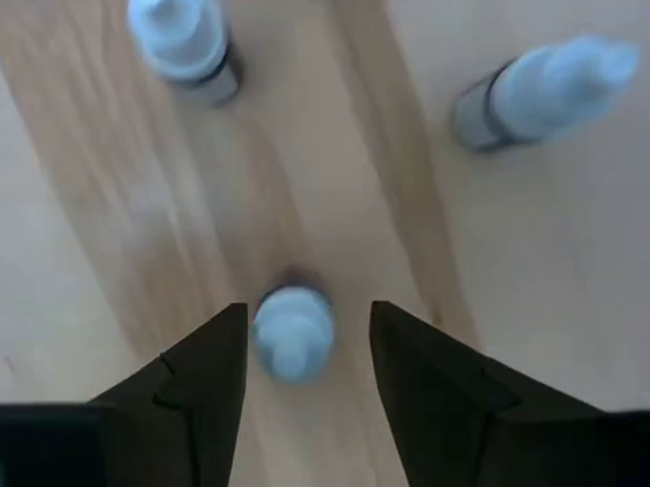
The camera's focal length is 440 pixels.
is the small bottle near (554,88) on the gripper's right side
yes
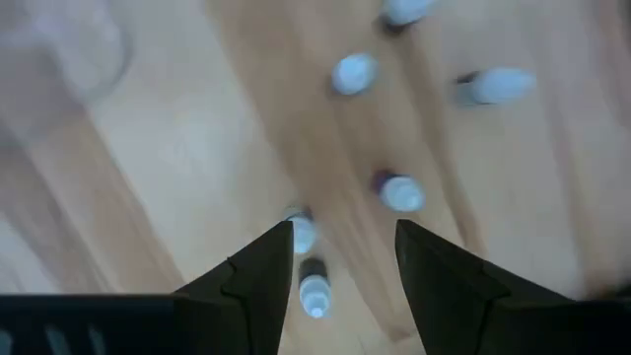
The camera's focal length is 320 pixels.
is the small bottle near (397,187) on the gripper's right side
yes
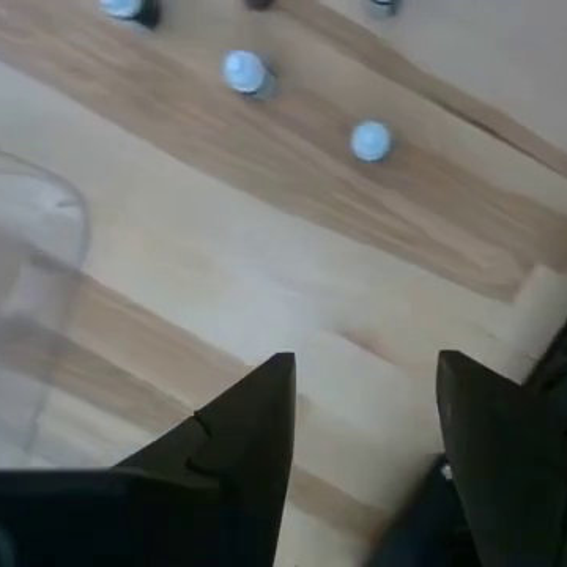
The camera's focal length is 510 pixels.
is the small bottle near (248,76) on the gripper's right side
no
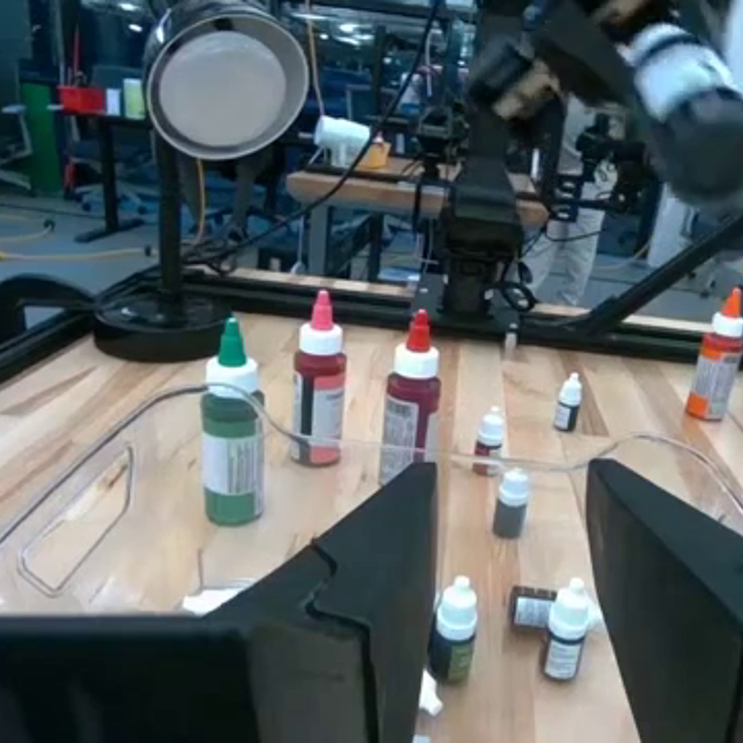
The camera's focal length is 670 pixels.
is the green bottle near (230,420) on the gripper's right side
no
